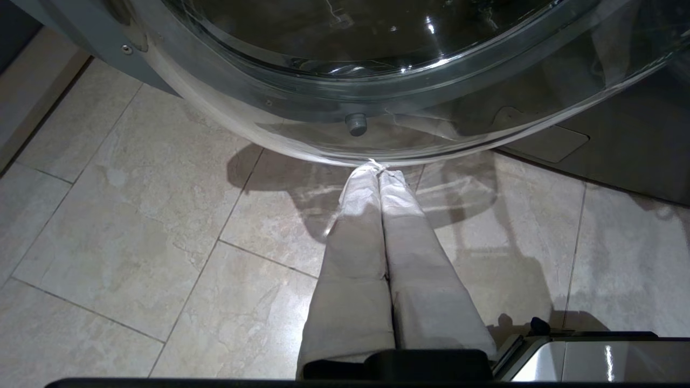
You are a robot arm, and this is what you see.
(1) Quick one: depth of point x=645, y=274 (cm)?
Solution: 66.6 cm
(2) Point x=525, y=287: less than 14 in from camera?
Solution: no
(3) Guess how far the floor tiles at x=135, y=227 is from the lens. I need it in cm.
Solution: 69.9 cm
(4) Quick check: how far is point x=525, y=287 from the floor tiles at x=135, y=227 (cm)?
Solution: 77.3 cm
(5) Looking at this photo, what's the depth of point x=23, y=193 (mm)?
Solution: 726 mm
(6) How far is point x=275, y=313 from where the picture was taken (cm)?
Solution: 64.4 cm
